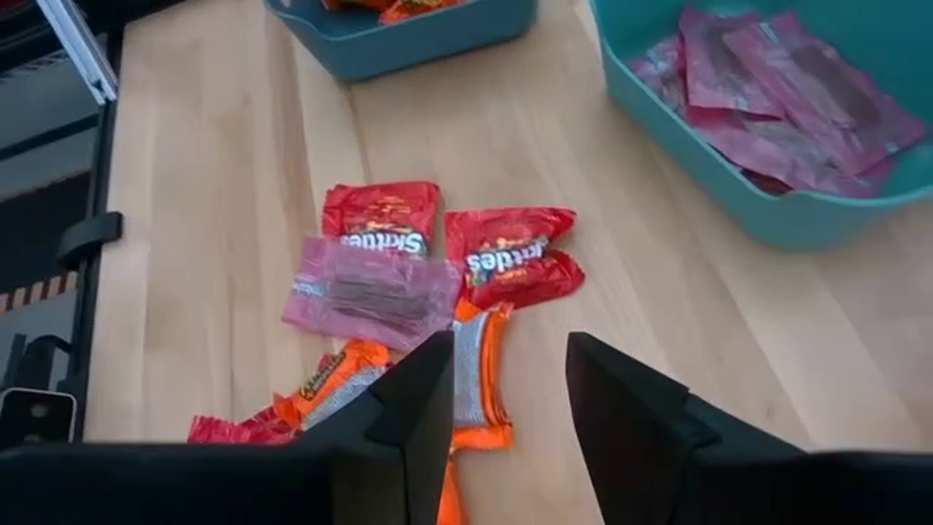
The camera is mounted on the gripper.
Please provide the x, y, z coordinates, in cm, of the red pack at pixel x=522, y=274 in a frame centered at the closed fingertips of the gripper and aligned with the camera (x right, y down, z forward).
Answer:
(2.0, -1.3, 16.9)
